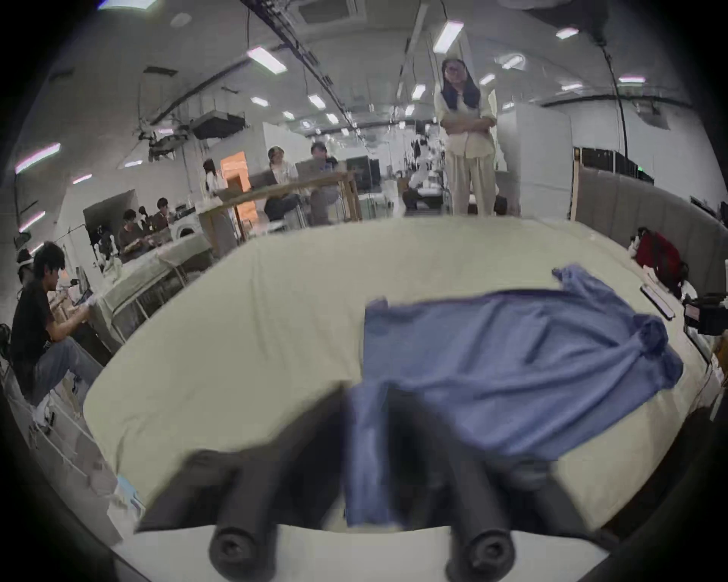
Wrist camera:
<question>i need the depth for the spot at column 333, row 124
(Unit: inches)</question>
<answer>about 238.1 in</answer>
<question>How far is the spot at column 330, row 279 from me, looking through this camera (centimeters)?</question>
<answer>about 52.3 cm</answer>
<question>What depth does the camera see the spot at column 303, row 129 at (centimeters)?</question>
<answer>about 602.8 cm</answer>
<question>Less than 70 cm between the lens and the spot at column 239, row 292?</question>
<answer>yes</answer>
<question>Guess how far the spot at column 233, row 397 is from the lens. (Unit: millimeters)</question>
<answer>about 251 mm</answer>
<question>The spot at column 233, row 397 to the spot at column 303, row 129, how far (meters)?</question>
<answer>about 8.484 m</answer>
